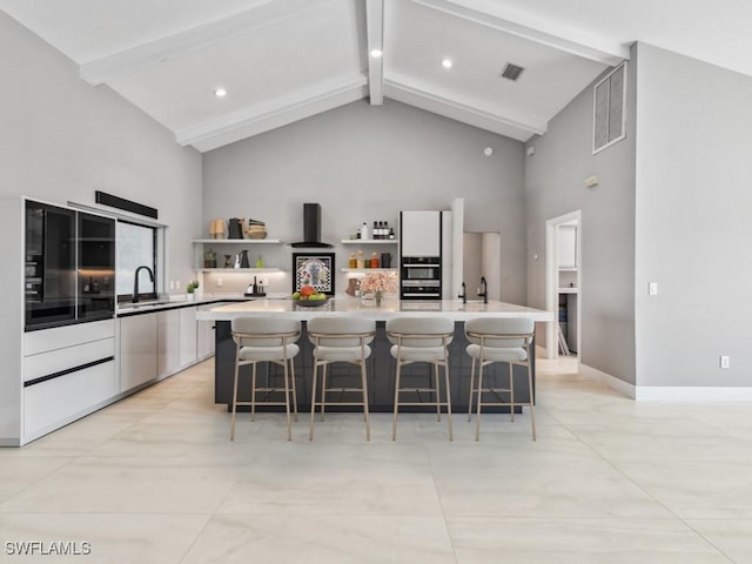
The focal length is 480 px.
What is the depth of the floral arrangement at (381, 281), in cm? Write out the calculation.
Edge pixels: (360, 280), (398, 282)
Physical span ≈ 35.9 cm
Apparent span = √((398 − 360)² + (282 − 280)²) = 38 px
Distance from the camera = focal length × physical span ÷ apparent span = 480 × 35.9 ÷ 38 = 453.5 cm
